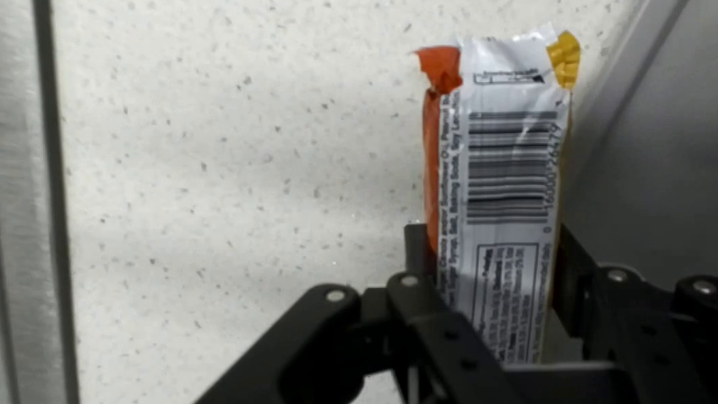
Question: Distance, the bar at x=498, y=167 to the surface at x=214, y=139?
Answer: roughly 121 mm

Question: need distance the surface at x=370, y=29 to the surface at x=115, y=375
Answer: roughly 210 mm

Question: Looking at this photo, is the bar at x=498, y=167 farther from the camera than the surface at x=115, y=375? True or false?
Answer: false

